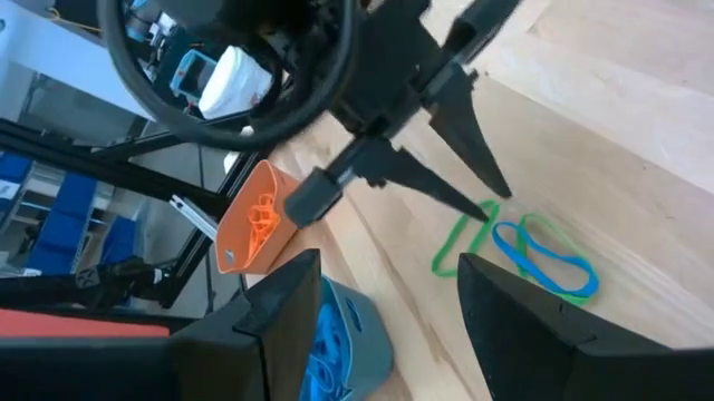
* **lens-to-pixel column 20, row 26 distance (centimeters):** 401
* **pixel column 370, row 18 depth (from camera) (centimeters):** 15
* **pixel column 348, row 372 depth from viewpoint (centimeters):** 26
